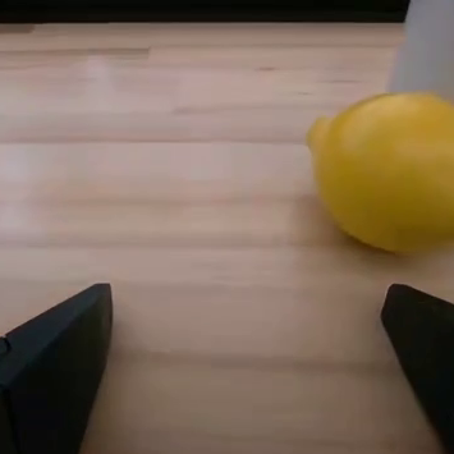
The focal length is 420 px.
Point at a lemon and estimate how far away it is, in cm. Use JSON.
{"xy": [413, 192], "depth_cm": 9.5}
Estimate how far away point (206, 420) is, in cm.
8.3
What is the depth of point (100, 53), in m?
0.194
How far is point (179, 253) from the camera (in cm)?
11.2
